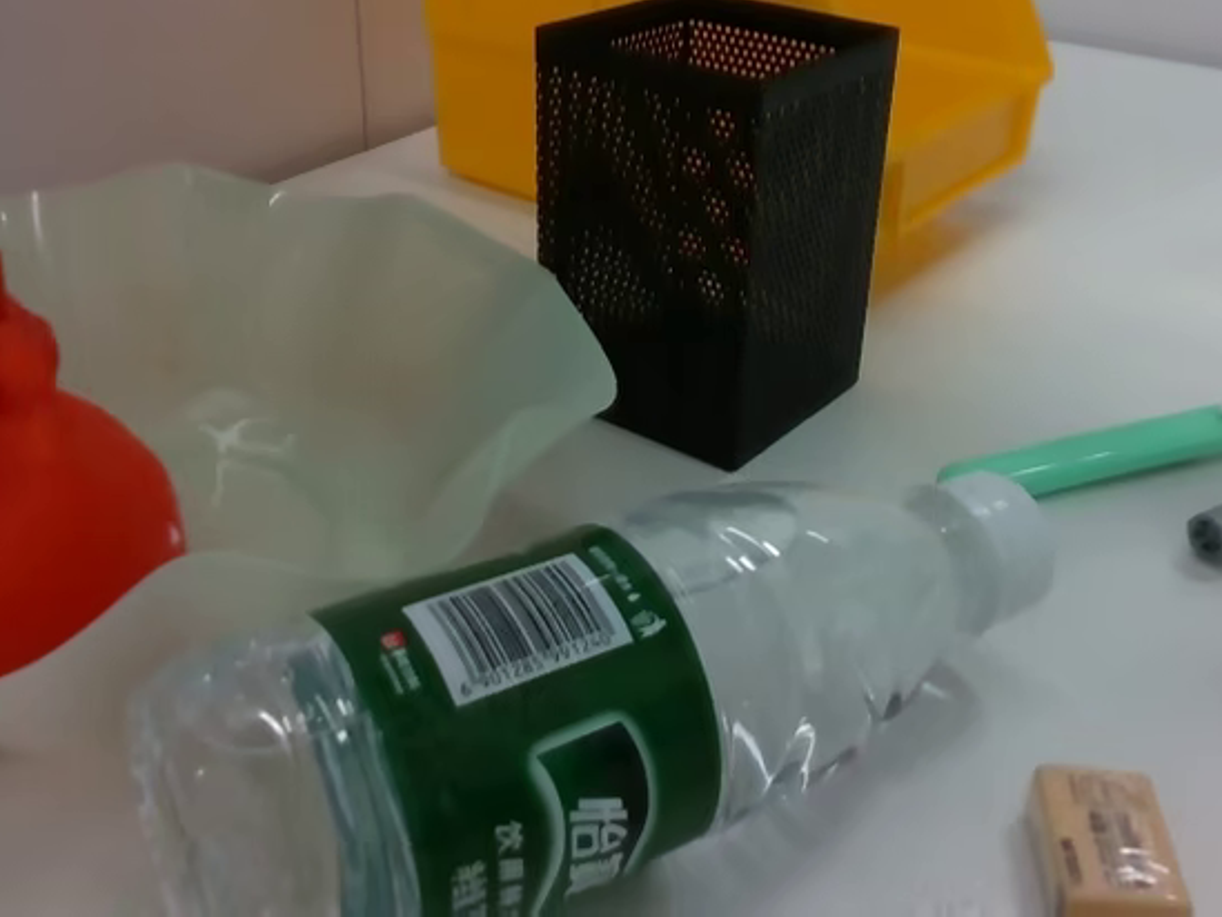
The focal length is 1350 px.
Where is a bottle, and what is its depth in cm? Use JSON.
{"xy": [588, 720], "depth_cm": 20.8}
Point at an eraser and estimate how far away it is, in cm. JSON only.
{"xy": [1109, 837], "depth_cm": 24.2}
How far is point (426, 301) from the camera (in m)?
0.37
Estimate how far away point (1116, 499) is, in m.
0.37
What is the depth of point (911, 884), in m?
0.25
